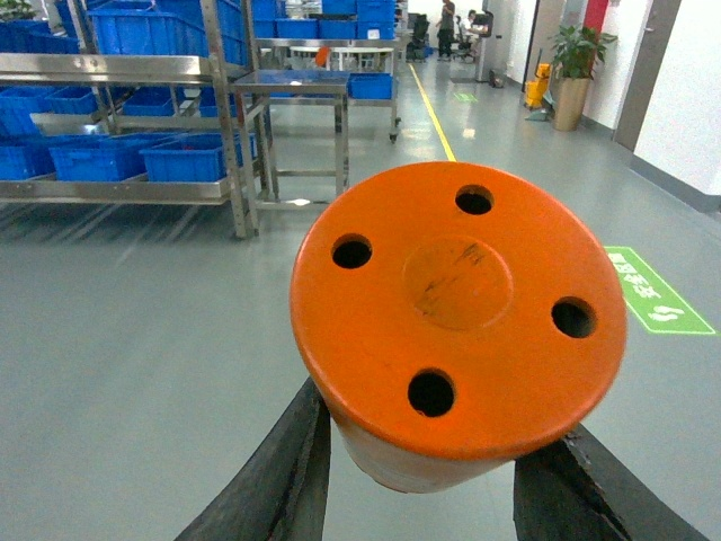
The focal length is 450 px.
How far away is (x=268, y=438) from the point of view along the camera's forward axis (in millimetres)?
75

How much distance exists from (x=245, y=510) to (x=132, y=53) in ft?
7.411

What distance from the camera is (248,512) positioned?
6.3 cm

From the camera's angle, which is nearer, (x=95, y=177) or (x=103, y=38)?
(x=103, y=38)

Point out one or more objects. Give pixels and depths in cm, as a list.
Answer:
- orange cap [456,306]: 6.3 cm

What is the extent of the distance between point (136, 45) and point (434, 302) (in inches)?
88.44

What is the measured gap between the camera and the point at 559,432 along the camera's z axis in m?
0.061

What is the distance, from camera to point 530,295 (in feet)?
0.209

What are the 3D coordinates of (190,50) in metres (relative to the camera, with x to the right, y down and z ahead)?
(-0.788, -1.027, 1.996)

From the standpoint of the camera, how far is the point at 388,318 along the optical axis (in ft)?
0.206

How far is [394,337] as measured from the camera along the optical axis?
0.203 ft

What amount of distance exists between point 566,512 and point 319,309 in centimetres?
5.5

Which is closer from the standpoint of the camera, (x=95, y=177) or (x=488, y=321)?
(x=488, y=321)

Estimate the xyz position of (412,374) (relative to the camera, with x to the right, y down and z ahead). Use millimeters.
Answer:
(6, 13, 61)

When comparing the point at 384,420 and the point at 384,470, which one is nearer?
the point at 384,420

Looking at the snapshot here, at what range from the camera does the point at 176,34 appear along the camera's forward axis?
73.22 inches

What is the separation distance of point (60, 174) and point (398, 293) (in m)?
2.629

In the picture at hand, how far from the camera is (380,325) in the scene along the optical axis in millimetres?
62
